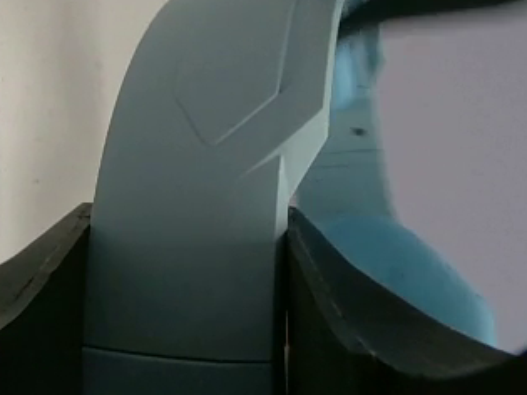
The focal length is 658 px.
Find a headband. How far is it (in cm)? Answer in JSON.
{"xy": [208, 169], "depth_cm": 12.1}
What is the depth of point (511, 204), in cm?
65.2
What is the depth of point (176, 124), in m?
0.125
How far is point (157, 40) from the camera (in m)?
0.134
